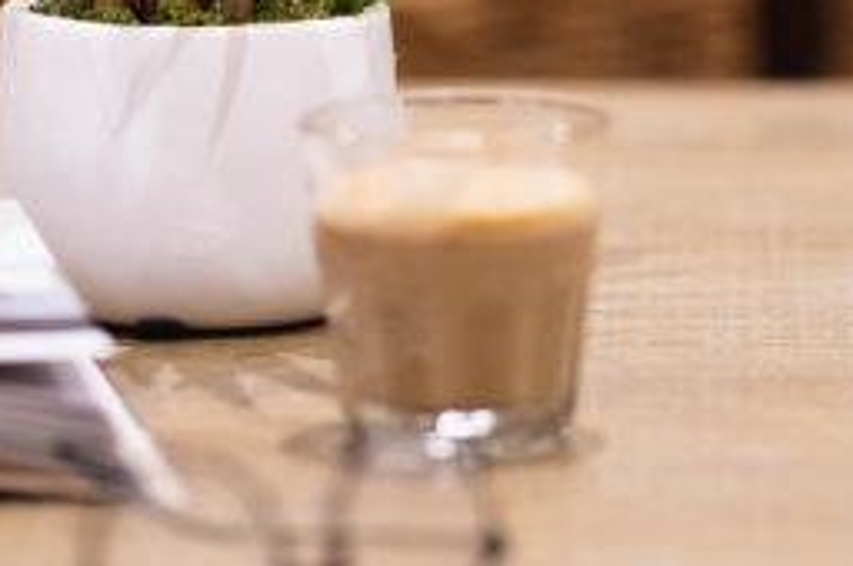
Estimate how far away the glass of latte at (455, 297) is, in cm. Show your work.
Edges: (487, 90), (489, 461)
Real span ≈ 9.9 cm
Apparent span = √((489 − 487)² + (461 − 90)²) = 371 px
Focal length ≈ 4710 px
Distance = focal length × real span ÷ apparent span = 4710 × 9.9 ÷ 371 = 125.7 cm
